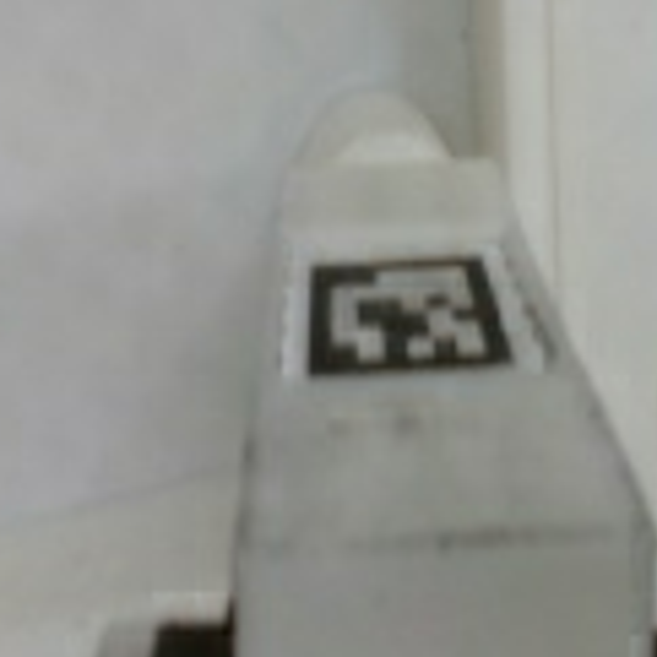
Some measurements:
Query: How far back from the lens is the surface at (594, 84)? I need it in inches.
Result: Around 4.8 inches.
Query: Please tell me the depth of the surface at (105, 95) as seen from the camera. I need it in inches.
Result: Around 5.7 inches.
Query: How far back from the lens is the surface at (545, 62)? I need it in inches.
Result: Around 4.8 inches.
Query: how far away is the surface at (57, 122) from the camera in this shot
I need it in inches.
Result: Around 5.7 inches.
